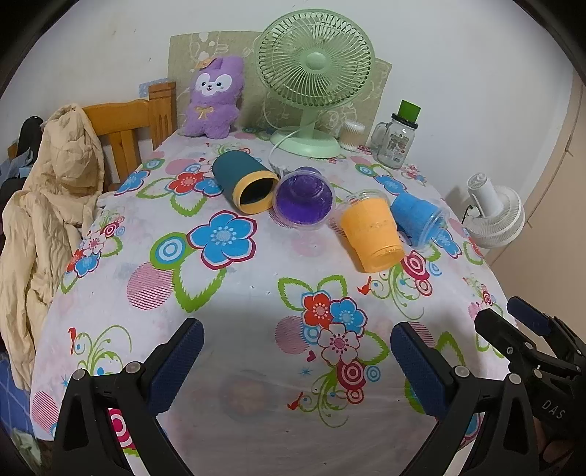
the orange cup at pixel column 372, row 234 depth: 240 mm
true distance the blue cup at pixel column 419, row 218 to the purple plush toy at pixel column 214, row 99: 484 mm
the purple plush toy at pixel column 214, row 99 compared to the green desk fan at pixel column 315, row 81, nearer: the green desk fan
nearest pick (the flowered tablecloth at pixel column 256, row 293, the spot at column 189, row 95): the flowered tablecloth at pixel column 256, row 293
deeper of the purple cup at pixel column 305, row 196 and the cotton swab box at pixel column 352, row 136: the cotton swab box
